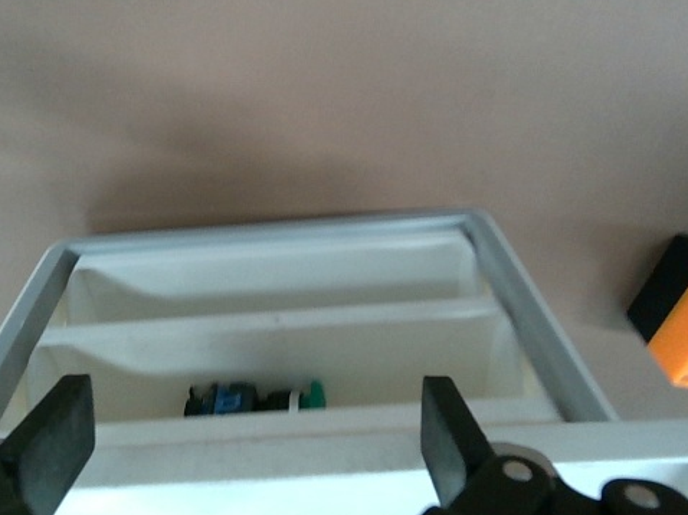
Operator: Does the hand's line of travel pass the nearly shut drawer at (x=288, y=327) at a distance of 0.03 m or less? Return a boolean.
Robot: true
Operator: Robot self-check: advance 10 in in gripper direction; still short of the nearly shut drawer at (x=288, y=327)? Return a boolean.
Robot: false
